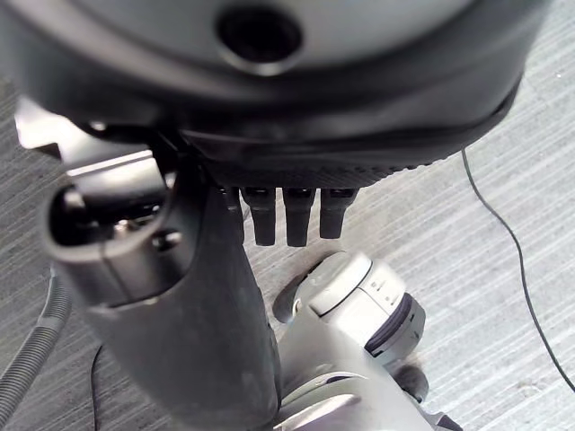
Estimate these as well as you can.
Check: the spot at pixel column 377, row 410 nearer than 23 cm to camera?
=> Yes
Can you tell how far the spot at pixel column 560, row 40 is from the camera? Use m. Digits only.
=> 0.606
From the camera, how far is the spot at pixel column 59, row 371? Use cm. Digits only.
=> 66.5
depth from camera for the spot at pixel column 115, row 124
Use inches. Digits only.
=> 2.1
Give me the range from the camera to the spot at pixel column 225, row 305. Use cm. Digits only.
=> 7.1
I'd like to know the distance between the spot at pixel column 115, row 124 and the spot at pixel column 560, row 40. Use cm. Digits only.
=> 95.4
